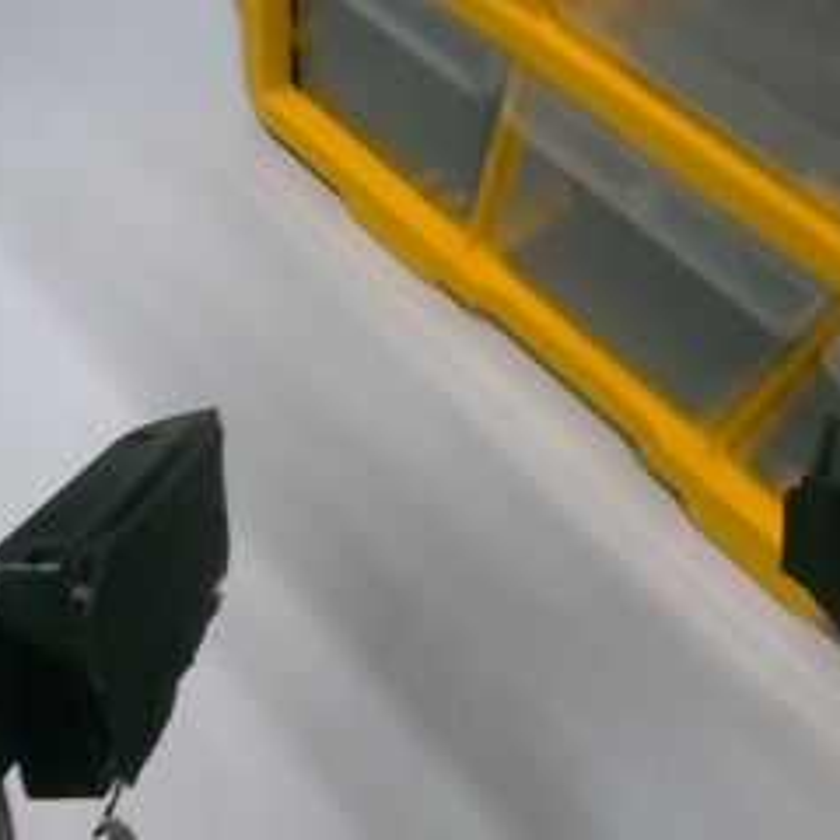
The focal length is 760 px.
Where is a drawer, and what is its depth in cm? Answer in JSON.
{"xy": [687, 299], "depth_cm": 24.0}
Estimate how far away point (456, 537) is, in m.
0.263
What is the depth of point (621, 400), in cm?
27.9
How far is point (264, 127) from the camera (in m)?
0.360
